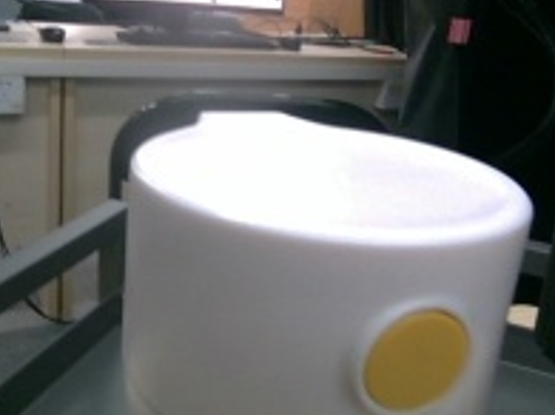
How much depth separates point (x=249, y=328) from point (x=536, y=180)?
1.42 m

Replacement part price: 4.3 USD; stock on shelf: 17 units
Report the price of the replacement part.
The replacement part costs 4.3 USD.

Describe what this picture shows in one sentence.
A large white cylindrical object with a round yellow spot on its side stands in front of a dark chair, with a desk holding dark equipment in the background.

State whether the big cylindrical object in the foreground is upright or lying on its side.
Upright

From this vantage point, how far off is the point at (x=320, y=319)?
0.08 m

What's the spatial distance between point (x=86, y=32) and the point at (x=320, y=319)?
1.67 m

Looking from the camera, how much further away is point (x=499, y=63) than point (x=294, y=220)?
1.41 m

